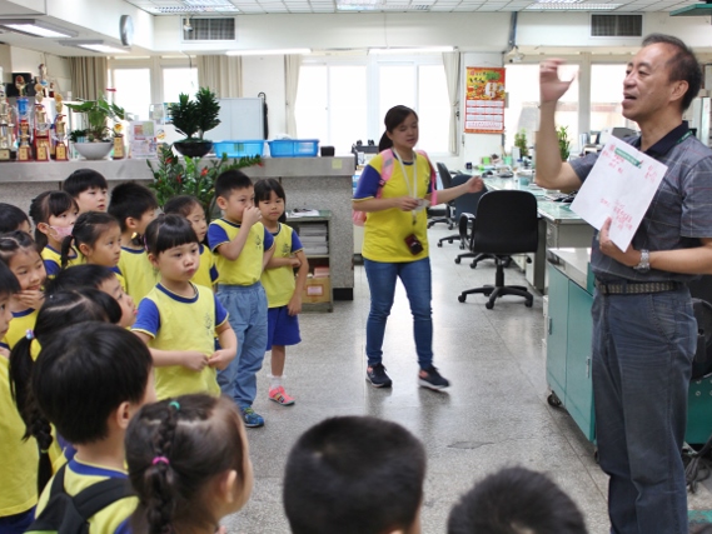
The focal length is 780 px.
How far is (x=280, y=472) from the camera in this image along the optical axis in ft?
10.5

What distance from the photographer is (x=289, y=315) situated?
155 inches

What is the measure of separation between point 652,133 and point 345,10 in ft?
32.1

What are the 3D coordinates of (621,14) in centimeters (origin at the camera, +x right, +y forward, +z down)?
(393, 1146, -375)

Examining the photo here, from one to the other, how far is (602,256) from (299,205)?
431cm

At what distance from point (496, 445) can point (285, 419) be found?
103 cm

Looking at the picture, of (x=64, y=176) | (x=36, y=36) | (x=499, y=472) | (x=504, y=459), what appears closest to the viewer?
(x=499, y=472)

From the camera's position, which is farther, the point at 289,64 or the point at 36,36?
the point at 289,64

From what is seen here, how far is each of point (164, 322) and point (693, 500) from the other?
2022 mm

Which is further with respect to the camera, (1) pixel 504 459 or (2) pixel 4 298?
(1) pixel 504 459

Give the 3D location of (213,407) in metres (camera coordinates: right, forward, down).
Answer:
(-0.24, 1.31, 0.24)

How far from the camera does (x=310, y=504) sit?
1108mm

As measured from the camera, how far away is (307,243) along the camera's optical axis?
6115 millimetres

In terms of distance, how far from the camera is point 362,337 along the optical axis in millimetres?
5340

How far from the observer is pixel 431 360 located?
420 centimetres

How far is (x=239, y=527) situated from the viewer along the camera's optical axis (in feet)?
9.02

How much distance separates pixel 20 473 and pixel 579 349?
2299 millimetres

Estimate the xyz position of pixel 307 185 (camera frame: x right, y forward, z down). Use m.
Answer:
(-0.40, 6.33, -0.66)

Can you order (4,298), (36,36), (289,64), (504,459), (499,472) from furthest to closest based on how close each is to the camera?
(289,64), (36,36), (504,459), (4,298), (499,472)

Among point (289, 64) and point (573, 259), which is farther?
point (289, 64)

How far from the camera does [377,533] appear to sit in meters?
1.10

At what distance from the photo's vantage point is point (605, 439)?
233 cm

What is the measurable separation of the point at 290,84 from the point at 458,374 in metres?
9.39
